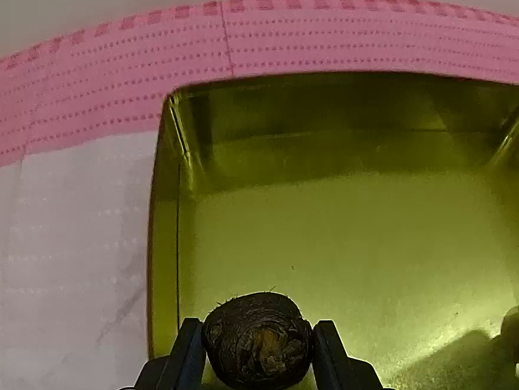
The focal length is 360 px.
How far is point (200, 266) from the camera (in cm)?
17.6
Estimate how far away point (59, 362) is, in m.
0.155
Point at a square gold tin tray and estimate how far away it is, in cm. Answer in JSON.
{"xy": [373, 143], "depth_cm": 20.7}
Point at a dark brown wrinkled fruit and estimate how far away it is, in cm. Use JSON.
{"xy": [257, 343], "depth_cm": 10.7}
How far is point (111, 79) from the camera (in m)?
0.245
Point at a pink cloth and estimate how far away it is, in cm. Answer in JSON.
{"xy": [314, 36], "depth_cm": 25.9}
